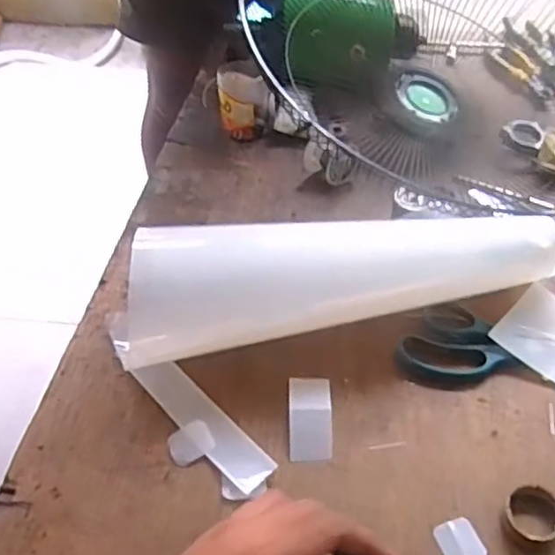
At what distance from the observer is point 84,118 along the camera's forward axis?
2.440 m

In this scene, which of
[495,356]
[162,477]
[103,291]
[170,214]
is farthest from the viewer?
[170,214]

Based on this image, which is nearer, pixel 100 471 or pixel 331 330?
pixel 100 471

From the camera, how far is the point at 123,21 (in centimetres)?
105.0

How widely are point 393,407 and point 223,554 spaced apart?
0.247 metres

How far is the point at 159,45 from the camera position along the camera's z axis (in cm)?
107.2

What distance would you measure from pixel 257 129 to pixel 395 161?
0.187 meters

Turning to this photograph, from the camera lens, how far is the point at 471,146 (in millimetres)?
749

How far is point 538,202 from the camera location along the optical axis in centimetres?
68.0

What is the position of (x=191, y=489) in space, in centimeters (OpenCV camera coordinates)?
(-6.3, 15.7, 47.6)

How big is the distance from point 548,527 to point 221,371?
28.4 centimetres

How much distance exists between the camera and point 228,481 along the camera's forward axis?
0.475 meters

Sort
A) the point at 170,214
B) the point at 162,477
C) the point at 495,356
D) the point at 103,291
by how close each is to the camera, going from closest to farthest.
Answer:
the point at 162,477 → the point at 495,356 → the point at 103,291 → the point at 170,214

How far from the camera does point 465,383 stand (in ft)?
1.730

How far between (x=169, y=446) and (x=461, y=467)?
0.741 feet

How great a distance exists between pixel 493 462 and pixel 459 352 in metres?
0.101

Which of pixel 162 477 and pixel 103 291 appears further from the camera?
pixel 103 291

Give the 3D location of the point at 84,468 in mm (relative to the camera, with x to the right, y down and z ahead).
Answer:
(-146, 144, 492)

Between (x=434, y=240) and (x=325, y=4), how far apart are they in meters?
0.363

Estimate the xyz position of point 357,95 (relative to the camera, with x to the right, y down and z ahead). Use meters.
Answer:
(0.109, -0.244, 0.849)

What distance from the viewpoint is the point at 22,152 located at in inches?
90.99

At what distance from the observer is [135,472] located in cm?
48.8

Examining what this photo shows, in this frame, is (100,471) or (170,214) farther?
(170,214)
